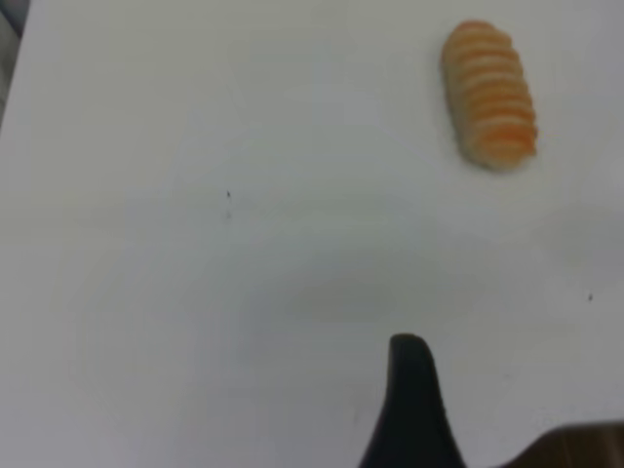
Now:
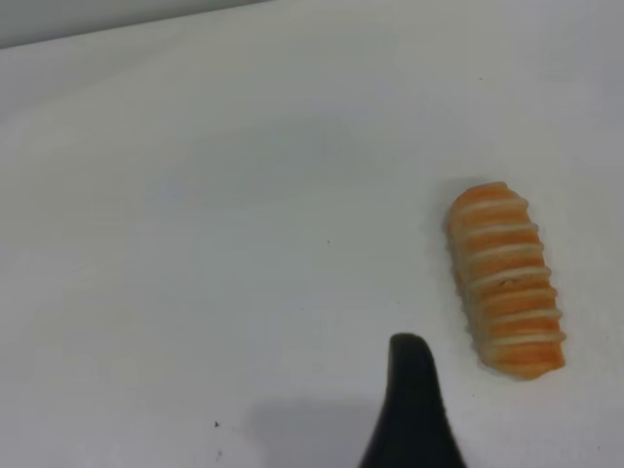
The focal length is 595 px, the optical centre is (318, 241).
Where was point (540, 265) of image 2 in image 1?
[517, 75]
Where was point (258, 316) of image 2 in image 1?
[272, 123]
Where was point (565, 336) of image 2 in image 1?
[538, 130]
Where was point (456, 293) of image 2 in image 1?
[446, 113]
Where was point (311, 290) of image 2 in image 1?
[319, 106]
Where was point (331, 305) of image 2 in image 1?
[336, 118]
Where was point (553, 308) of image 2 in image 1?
[528, 105]
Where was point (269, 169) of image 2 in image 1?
[290, 22]
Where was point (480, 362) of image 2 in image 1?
[463, 161]
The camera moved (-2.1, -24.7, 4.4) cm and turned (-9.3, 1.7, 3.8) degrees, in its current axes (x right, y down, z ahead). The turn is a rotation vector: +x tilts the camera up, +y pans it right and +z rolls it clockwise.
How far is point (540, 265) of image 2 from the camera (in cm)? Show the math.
Same point in image 1: (517, 75)
Lens distortion: small
With the camera's turn undone = (517, 75) rotated by (9.3, -1.7, -3.8) degrees = (494, -46)
Shift in y = -46 − 265 = -311 px
Pixels from centre = -46 − 241 = -287 px
Depth = (focal length × move down − pixels from centre × move ahead) ÷ shift = (595 × (-24.7) − (-287) × 4.4) ÷ (-311) = (-14696.5 − (-1262.8)) ÷ (-311) = -13433.7 ÷ (-311) = 43.2 cm
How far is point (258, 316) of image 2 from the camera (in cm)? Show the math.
Same point in image 1: (272, 123)
Lens distortion: small
With the camera's turn undone = (272, 123) rotated by (9.3, -1.7, -3.8) degrees = (240, 22)
Shift in y = 22 − 316 = -294 px
Pixels from centre = 22 − 241 = -219 px
Depth = (focal length × move down − pixels from centre × move ahead) ÷ shift = (595 × (-24.7) − (-219) × 4.4) ÷ (-294) = (-14696.5 − (-963.6)) ÷ (-294) = -13732.9 ÷ (-294) = 46.7 cm
